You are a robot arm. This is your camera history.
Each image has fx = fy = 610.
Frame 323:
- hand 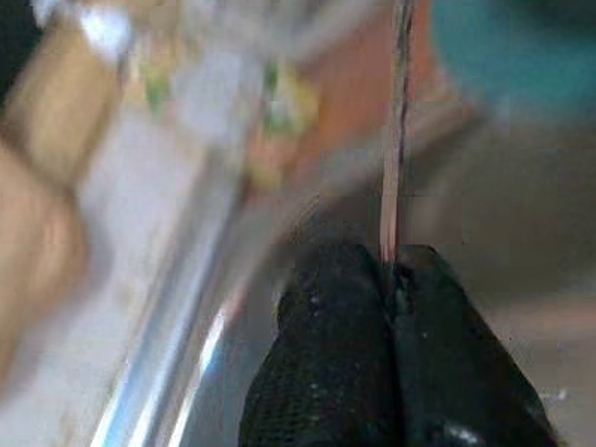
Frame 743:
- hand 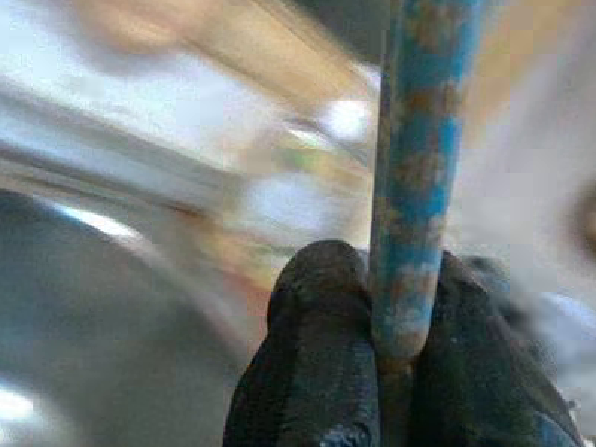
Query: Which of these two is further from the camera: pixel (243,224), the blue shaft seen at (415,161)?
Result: pixel (243,224)
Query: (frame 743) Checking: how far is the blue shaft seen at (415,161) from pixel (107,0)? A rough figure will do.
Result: 38 cm
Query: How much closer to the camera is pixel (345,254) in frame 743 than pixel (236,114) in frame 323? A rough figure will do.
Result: 31 cm
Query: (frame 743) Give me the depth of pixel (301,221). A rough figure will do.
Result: 45 cm
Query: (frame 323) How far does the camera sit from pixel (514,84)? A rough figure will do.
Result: 16 cm
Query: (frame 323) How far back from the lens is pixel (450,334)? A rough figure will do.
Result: 7 cm
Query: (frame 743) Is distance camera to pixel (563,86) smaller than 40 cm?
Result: nope
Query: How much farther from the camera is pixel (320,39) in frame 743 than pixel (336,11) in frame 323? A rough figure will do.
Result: 15 cm
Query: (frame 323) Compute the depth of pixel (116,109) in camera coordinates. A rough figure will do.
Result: 50 cm
